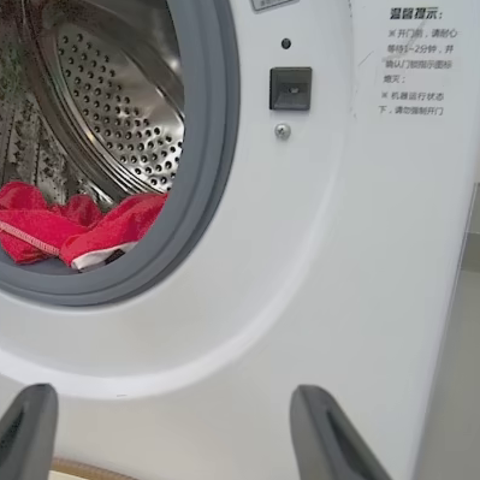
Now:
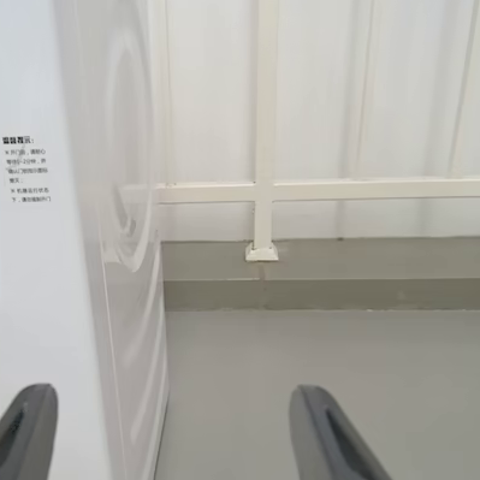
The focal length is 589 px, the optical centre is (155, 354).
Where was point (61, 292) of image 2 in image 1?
[415, 254]
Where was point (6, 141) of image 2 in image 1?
[397, 15]
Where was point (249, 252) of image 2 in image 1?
out of view
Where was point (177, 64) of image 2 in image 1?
out of view
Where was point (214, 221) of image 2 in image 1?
out of view
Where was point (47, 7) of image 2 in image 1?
out of view
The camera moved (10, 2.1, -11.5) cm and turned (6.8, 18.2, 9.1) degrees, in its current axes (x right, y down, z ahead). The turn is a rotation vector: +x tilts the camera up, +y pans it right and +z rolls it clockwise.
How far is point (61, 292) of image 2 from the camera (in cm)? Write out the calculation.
Match in image 1: (415, 254)
Lens distortion: small
Corrected for the turn = (415, 254) rotated by (-6.8, -18.2, -9.1) degrees = (200, 308)
Disparity in x = 200 − 61 = 139 px
Pixels from centre = 200 − 155 = 45 px
Depth = (focal length × move right − pixels from centre × move ahead) / disparity = (589 × 10 − 45 × (-11.5)) / 139 = (5890 − (-517.5)) / 139 = 6407.5 / 139 = 46.1 cm
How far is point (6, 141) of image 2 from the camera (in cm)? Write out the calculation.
Match in image 1: (397, 15)
Lens distortion: small
Corrected for the turn = (397, 15) rotated by (-6.8, -18.2, -9.1) degrees = (147, 103)
Disparity in x = 147 − 6 = 141 px
Pixels from centre = 147 − 155 = -8 px
Depth = (focal length × move right − pixels from centre × move ahead) / disparity = (589 × 10 − (-8) × (-11.5)) / 141 = (5890 − 92) / 141 = 5798 / 141 = 41.1 cm
